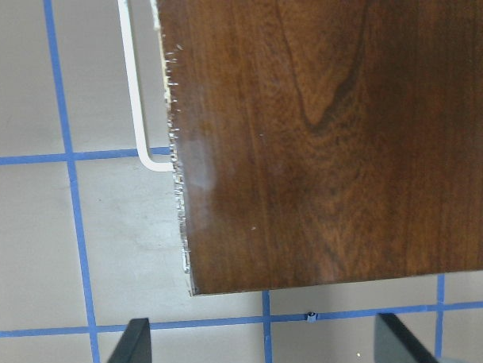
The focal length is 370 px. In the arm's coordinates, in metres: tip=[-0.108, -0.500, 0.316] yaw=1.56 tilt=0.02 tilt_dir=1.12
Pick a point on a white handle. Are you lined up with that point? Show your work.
White handle: at (138, 121)
Going straight down, the gripper lands at: (246, 250)
Error right in the image ≈ -0.088 m
Error up in the image ≈ 0.100 m
Image right, in the arm's axes = (cos(yaw), sin(yaw)) = (cos(1.56), sin(1.56)) = (0.011, 1.000)
Image up, in the arm's axes = (-sin(yaw), cos(yaw)) = (-1.000, 0.011)
Move = error right × image right + error up × image up = -0.088 × (0.011, 1.000) + 0.100 × (-1.000, 0.011) = (-0.101, -0.087) m
Goal = tip + move = (-0.108, -0.500) + (-0.101, -0.087) = (-0.209, -0.587) m
Distance to move = √((-0.101)² + (-0.087)²) = 0.133 m
Lined up (within 0.02 m)? 0.133 ≥ 0.02, so no
